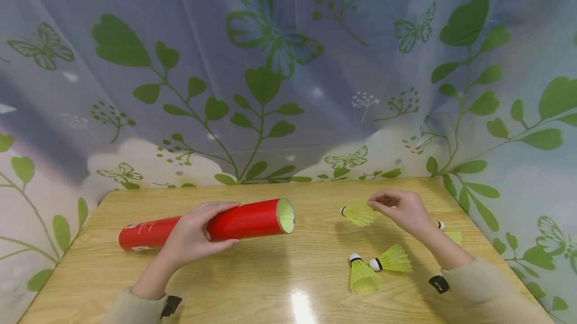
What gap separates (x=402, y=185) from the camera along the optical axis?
0.689 m

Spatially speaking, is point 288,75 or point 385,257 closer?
point 288,75

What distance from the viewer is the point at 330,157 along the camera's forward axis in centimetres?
59.9

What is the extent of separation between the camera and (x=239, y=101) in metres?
0.446

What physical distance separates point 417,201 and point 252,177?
41.8 centimetres

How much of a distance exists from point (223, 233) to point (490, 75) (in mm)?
593

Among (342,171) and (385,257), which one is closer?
(385,257)

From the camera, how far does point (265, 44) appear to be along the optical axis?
370 mm

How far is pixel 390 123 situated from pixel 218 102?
384mm

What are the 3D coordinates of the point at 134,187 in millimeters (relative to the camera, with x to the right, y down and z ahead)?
(-449, 82, 660)

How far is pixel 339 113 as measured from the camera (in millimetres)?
505

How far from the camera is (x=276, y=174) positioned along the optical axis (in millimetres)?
648

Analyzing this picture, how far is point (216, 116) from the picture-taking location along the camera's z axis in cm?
47.4

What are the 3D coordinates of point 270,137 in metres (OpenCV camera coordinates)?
(-0.043, -0.063, 0.529)

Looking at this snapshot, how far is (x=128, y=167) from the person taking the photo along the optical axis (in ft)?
1.944

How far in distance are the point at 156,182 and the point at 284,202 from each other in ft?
1.490

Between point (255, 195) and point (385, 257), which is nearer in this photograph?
point (385, 257)

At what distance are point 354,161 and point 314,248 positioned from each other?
0.270 metres

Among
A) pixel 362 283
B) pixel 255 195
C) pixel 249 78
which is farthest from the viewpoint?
pixel 255 195

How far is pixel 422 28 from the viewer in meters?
0.363

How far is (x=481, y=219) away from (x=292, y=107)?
21.53 inches

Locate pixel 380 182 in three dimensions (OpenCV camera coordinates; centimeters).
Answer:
(28.3, 7.0, 70.1)

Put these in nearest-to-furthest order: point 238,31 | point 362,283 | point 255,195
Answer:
point 238,31, point 362,283, point 255,195
